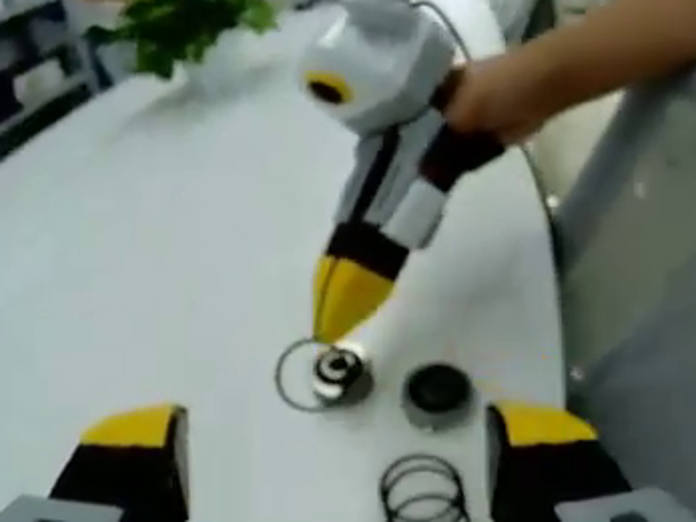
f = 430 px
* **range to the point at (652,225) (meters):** 0.233
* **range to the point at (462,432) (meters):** 0.233
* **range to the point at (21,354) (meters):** 0.318
